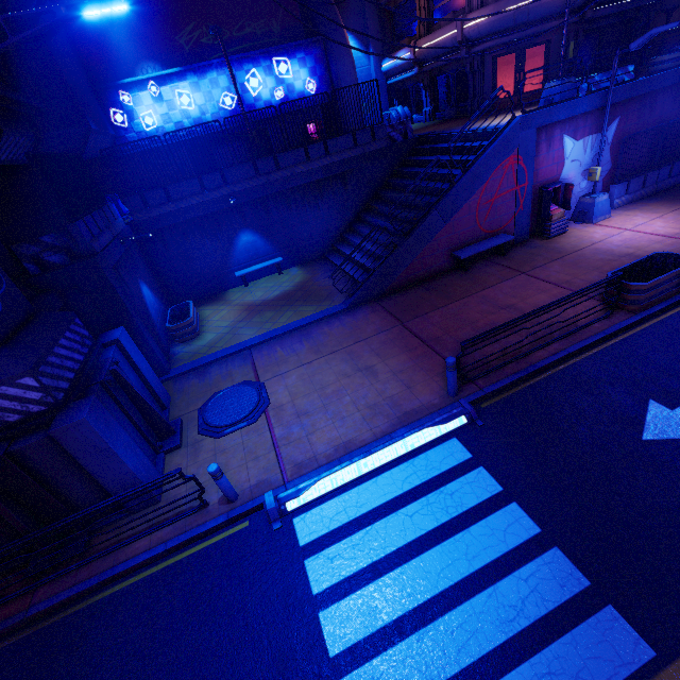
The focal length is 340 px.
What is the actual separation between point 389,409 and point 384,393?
0.59 meters

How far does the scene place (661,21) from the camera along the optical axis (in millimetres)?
19406

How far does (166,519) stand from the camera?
7.13 m

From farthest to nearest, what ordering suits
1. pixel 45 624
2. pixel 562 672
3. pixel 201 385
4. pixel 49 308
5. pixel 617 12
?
1. pixel 617 12
2. pixel 201 385
3. pixel 49 308
4. pixel 45 624
5. pixel 562 672

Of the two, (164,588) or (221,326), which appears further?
(221,326)

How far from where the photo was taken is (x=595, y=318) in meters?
9.32

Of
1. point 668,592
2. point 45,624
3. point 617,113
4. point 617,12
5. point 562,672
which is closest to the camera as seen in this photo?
point 562,672

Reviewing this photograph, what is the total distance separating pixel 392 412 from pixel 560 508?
3613mm

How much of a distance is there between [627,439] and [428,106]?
25.9 meters

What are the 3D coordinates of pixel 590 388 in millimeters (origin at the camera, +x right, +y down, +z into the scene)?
(5649, 1091, 7676)

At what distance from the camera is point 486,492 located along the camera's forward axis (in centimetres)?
628

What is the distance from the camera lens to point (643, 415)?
269 inches

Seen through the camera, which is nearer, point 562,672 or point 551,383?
point 562,672

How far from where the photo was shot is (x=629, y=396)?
23.8ft

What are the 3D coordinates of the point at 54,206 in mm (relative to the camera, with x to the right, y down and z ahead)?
(-11347, -5304, 13523)

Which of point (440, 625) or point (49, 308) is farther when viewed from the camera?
point (49, 308)

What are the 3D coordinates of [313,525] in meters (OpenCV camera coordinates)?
(-0.50, 3.54, 6.50)

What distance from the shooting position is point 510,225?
45.8 feet

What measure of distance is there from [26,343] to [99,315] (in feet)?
13.2

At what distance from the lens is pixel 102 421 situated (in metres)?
6.57

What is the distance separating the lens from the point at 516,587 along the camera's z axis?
16.5 ft

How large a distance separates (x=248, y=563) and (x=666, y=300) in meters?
12.2

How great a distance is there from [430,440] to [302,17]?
27009 millimetres
